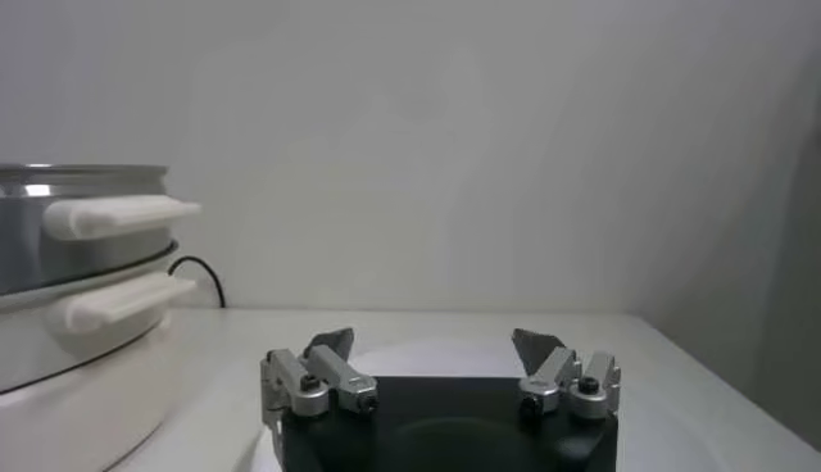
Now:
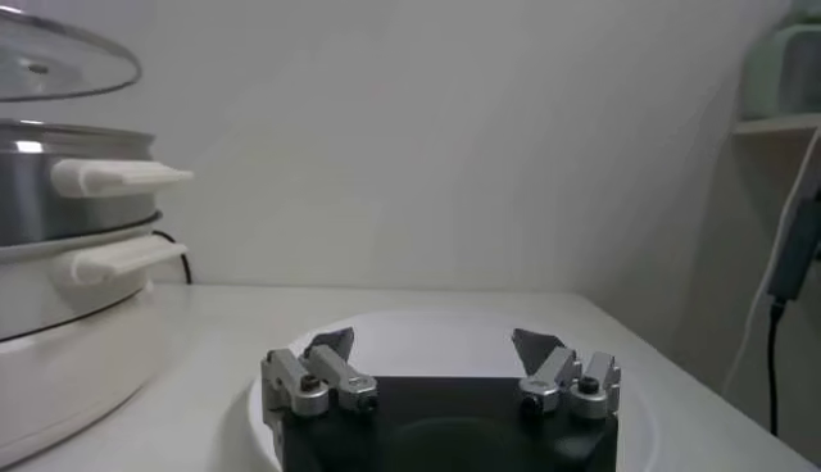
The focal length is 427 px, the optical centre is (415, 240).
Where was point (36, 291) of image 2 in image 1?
[32, 340]
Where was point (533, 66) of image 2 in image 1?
[575, 67]
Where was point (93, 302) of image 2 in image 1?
[97, 346]
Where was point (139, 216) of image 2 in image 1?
[150, 250]
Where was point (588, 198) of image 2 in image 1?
[642, 209]
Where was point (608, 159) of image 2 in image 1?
[665, 166]
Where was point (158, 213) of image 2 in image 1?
[173, 244]
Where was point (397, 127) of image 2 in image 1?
[428, 141]
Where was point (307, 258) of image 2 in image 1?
[338, 280]
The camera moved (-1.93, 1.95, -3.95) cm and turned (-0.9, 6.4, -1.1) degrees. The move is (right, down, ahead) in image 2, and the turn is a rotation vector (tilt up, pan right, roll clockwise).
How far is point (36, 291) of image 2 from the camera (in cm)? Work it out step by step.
Same point in image 1: (32, 340)
Lens distortion: small
Without the rotation = (32, 340) rotated by (0.9, -6.4, 1.1) degrees = (-64, 336)
Parallax in x = -64 − 36 = -100 px
Pixels from centre = -64 − 415 = -479 px
Depth = (focal length × move right − pixels from centre × move ahead) ÷ parallax = (427 × (-1.93) − (-479) × (-3.95)) ÷ (-100) = (-824.11 − 1892.05) ÷ (-100) = -2716.16 ÷ (-100) = 27.2 cm
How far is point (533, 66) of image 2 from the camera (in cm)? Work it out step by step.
Same point in image 1: (575, 67)
Lens distortion: small
Without the rotation = (575, 67) rotated by (0.9, -6.4, 1.1) degrees = (527, 68)
Parallax in x = 527 − 533 = -6 px, too small to triangulate
Depth by eye ≈ 63.8 cm
